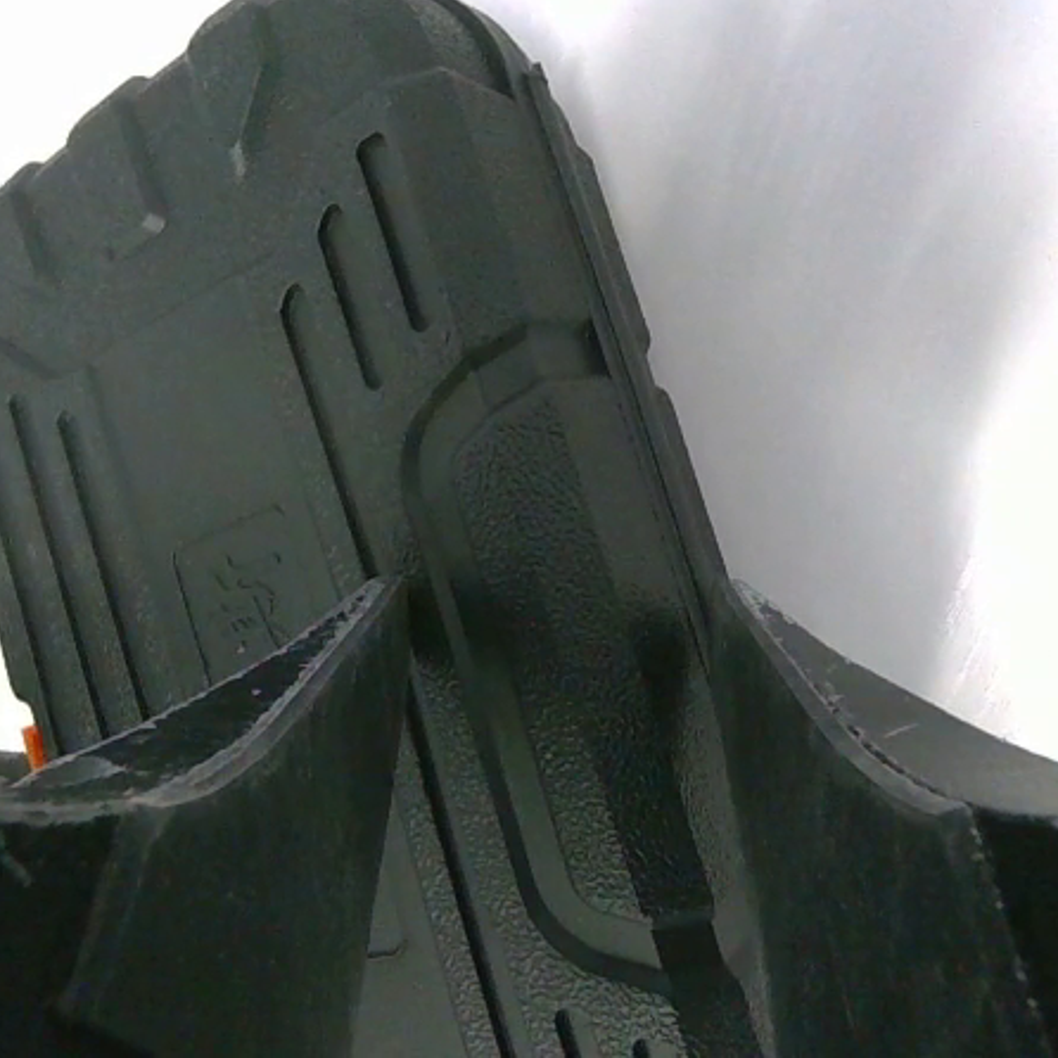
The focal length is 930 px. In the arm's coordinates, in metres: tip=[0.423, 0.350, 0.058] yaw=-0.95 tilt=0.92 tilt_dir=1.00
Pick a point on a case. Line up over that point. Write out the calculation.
Case: pixel (226, 302)
Going straight down, the gripper lands at: (558, 600)
Gap right in the picture ≈ -0.056 m
Gap up in the picture ≈ 0.050 m
Picture right, in the arm's axes = (cos(yaw), sin(yaw)) = (cos(-0.95), sin(-0.95)) = (0.582, -0.813)
Picture up, in the arm's axes = (-sin(yaw), cos(yaw)) = (0.813, 0.582)
Move = gap right × picture right + gap up × picture up = -0.056 × (0.582, -0.813) + 0.050 × (0.813, 0.582) = (0.008, 0.075) m
Goal = tip + move = (0.423, 0.350) + (0.008, 0.075) = (0.431, 0.425) m
Distance to move = √(0.008² + 0.075²) = 0.075 m
Lined up already (within 0.02 m)? 0.075 ≥ 0.02, so no
